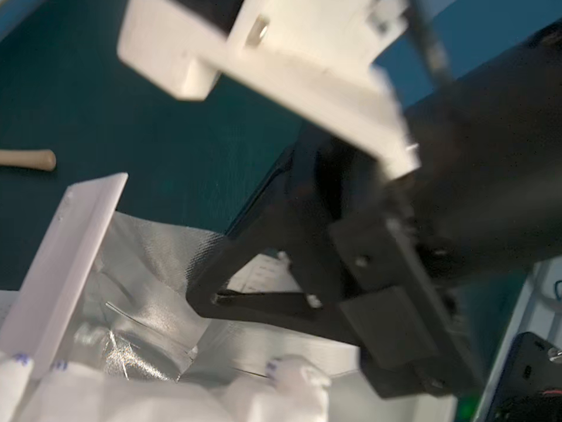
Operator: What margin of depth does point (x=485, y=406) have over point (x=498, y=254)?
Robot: About 32.7 centimeters.
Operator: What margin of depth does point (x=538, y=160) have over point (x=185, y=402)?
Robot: About 6.7 centimeters.
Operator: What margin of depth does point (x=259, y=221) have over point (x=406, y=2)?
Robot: About 2.4 centimeters.
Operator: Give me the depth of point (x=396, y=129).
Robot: About 13.3 centimeters.
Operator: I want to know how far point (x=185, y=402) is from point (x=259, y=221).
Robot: About 8.8 centimeters.
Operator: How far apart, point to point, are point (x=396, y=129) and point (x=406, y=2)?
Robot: About 3.1 centimeters.
